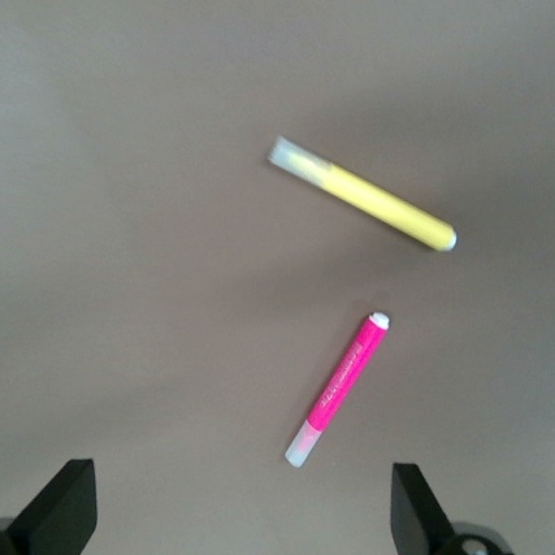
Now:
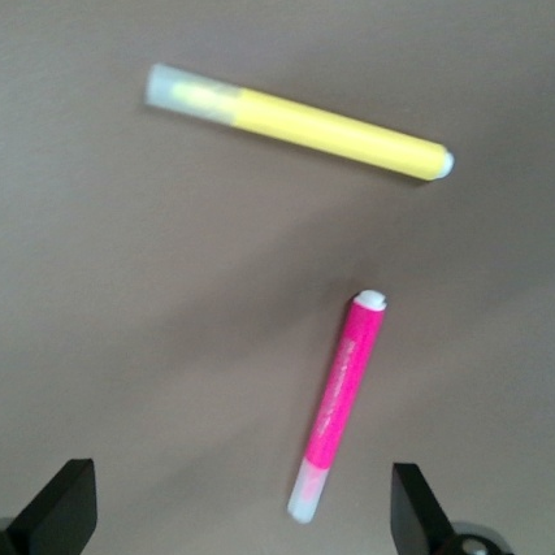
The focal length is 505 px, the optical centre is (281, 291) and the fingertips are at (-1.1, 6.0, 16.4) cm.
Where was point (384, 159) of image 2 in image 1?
[412, 230]
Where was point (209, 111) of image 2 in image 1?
[308, 175]
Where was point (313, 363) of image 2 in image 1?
[329, 354]
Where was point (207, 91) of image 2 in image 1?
[310, 163]
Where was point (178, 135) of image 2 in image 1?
[281, 184]
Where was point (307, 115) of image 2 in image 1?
[370, 191]
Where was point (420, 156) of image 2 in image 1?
[436, 233]
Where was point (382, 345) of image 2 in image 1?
[380, 352]
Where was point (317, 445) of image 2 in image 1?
[318, 412]
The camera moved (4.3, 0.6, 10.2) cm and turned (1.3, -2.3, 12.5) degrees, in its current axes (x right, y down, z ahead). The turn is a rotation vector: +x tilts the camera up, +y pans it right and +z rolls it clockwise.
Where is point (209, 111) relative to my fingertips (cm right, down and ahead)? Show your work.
In image 1: (308, 175)
Lens distortion: small
Corrected for the turn = (308, 175) rotated by (-1.3, 2.3, -12.5) degrees = (304, 181)
Parallax in x = 304 - 209 = 95 px
Pixels from centre = 304 - 281 = 23 px
Depth = (focal length * move right - pixels from centre * move ahead) / parallax = (505 * 4.3 - 23 * 10.2) / 95 = (2171.5 - 234.6) / 95 = 1936.9 / 95 = 20.4 cm
Right of the camera = (x - centre x) * depth / focal length = (209 - 281) * 20.4 / 505 = -2.9 cm
Down from the camera = (y - centre y) * depth / focal length = (111 - 291) * 20.4 / 505 = -7.3 cm
Offset = (right, down, depth) - fingertips = (-2.9, -7.3, 20.4) - (-1.1, 6.0, 16.4) = (-1.8, -13.3, 4.0) cm
Would the fingertips close on that exact spot? no
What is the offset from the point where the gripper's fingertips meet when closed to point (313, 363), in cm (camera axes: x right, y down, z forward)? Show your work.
In image 1: (329, 354)
Lens distortion: small
Corrected for the turn = (329, 354) rotated by (-1.3, 2.3, -12.5) degrees = (363, 352)
Parallax in x = 363 - 313 = 50 px
Pixels from centre = 363 - 281 = 82 px
Depth = (focal length * move right - pixels from centre * move ahead) / parallax = (505 * 4.3 - 82 * 10.2) / 50 = (2171.5 - 836.4) / 50 = 1335.1 / 50 = 26.7 cm
Right of the camera = (x - centre x) * depth / focal length = (313 - 281) * 26.7 / 505 = 1.7 cm
Down from the camera = (y - centre y) * depth / focal length = (363 - 291) * 26.7 / 505 = 3.8 cm
Offset = (right, down, depth) - fingertips = (1.7, 3.8, 26.7) - (-1.1, 6.0, 16.4) = (2.8, -2.2, 10.3) cm
Would the fingertips close on that exact spot? no
